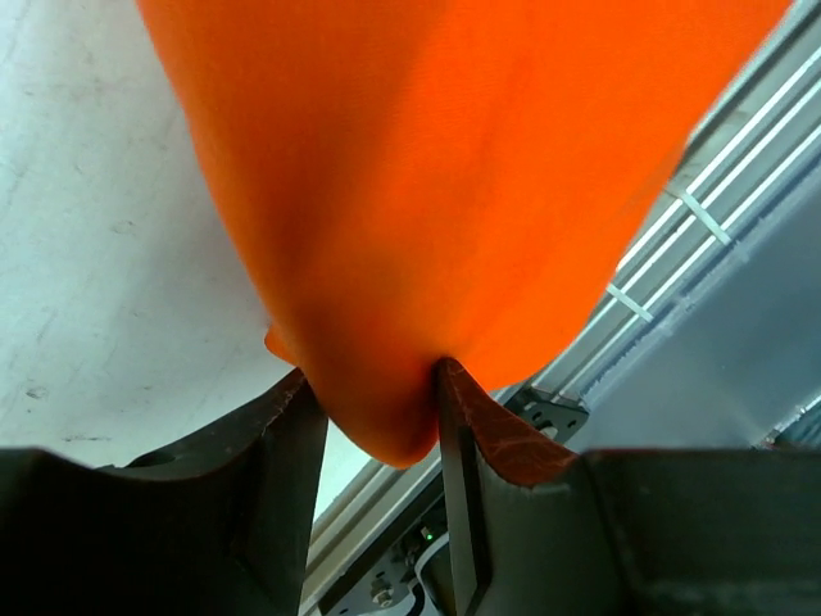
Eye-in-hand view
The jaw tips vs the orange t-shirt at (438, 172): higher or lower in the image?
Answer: In the image, the jaw tips appear lower than the orange t-shirt at (438, 172).
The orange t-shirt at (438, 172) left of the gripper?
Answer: nope
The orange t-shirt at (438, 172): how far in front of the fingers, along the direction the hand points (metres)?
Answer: Close to 0.019 m.
